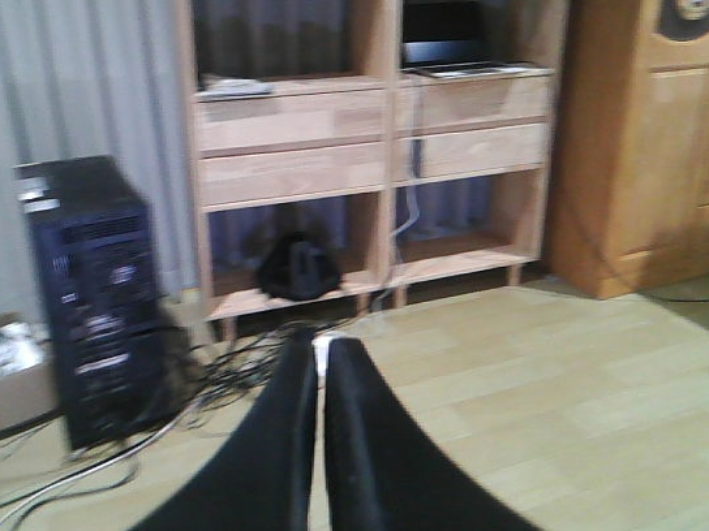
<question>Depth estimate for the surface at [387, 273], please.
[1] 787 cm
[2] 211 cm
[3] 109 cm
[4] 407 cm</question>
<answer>2</answer>
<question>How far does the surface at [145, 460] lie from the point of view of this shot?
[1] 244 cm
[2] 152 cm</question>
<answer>2</answer>
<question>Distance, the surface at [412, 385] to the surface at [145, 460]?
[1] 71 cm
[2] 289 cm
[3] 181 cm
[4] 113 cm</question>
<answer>1</answer>
